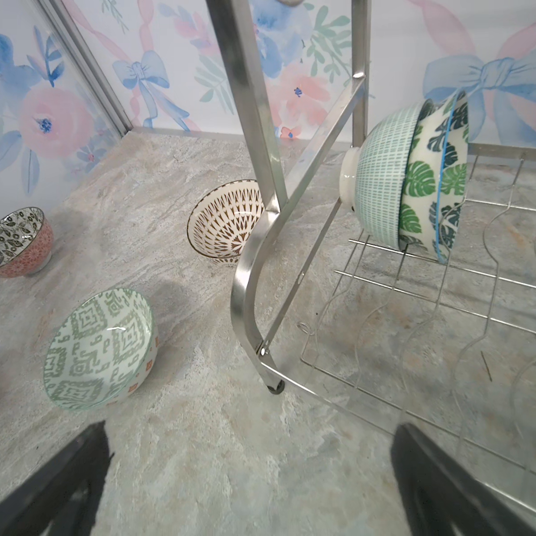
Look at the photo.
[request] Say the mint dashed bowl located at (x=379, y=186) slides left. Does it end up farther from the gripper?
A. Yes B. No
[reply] B
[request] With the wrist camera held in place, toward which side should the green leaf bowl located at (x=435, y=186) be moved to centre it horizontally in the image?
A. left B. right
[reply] A
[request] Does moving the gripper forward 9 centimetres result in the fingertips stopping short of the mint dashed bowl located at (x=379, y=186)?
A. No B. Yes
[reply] B
